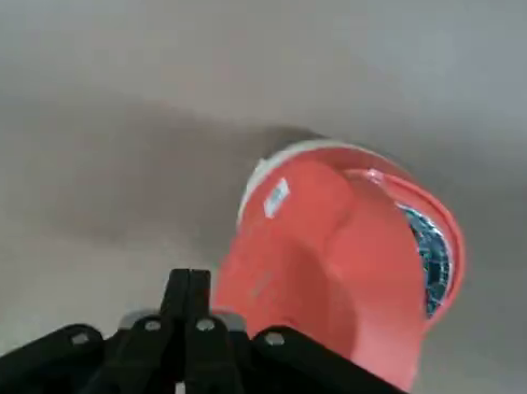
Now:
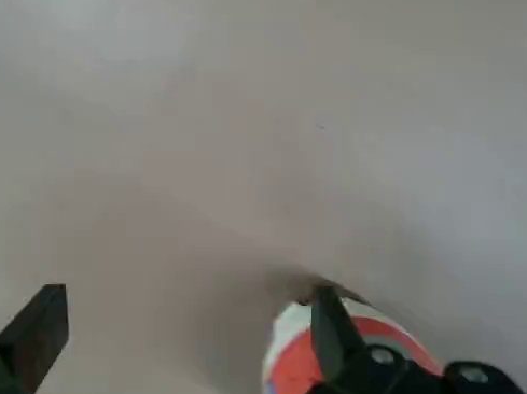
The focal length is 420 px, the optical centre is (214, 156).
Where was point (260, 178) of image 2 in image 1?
[189, 27]
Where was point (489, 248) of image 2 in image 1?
[459, 55]
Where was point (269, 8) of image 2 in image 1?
out of view
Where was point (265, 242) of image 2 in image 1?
[211, 100]
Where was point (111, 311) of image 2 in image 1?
[67, 209]
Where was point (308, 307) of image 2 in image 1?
[267, 157]
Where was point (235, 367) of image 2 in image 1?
[209, 240]
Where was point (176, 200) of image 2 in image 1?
[103, 73]
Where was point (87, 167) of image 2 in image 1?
out of view
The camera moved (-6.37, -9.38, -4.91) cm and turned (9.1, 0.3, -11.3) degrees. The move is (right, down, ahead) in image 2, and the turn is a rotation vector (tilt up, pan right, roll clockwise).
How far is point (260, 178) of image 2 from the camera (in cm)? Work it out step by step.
Same point in image 1: (189, 27)
Lens distortion: small
With the camera's turn undone = (189, 27) rotated by (-9.1, -0.3, 11.3) degrees = (206, 94)
Parallax in y = 94 - 178 = -84 px
Pixels from centre = 94 - 156 = -62 px
Depth = (focal length * move down - pixels from centre * move ahead) / parallax = (420 * (-9.38) - (-62) * (-4.91)) / (-84) = (-3939.6 - 304.42) / (-84) = -4244.02 / (-84) = 50.5 cm
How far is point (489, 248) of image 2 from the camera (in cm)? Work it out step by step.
Same point in image 1: (459, 55)
Lens distortion: small
With the camera's turn undone = (459, 55) rotated by (-9.1, -0.3, 11.3) degrees = (460, 172)
Parallax in y = 172 - 248 = -76 px
Pixels from centre = 172 - 156 = 16 px
Depth = (focal length * move down - pixels from centre * move ahead) / parallax = (420 * (-9.38) - 16 * (-4.91)) / (-76) = (-3939.6 - (-78.56)) / (-76) = -3861.04 / (-76) = 50.8 cm
